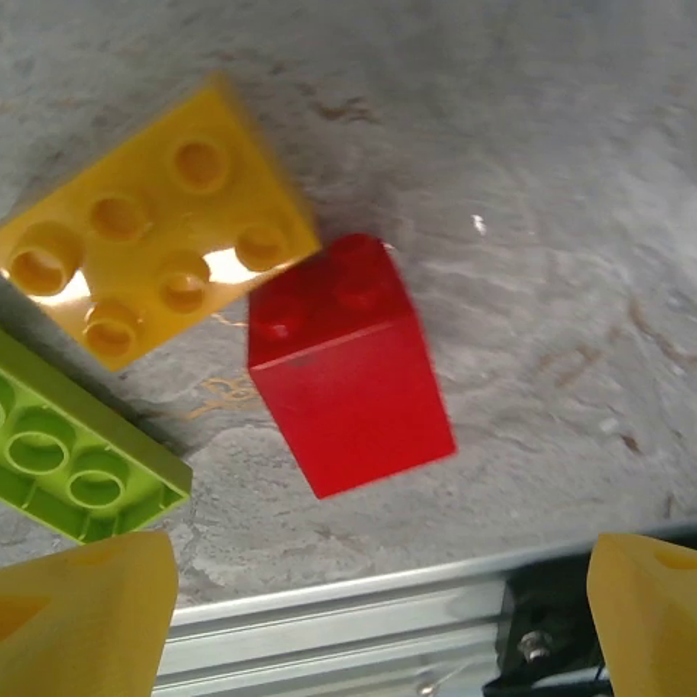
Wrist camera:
Which side of the yellow brick near [150, 240] is the lime green brick near [39, 427] not on, left or right?
Options: left | right
=> right
Is the lime green brick near [39, 427] closer to the image's right edge than to its left edge?
Options: no | yes
=> no
Asked to hand over the left-hand one of the two as seen in the picture, which would you give, the red brick near [349, 365] or the yellow brick near [150, 240]?
Options: the yellow brick | the red brick
=> the yellow brick
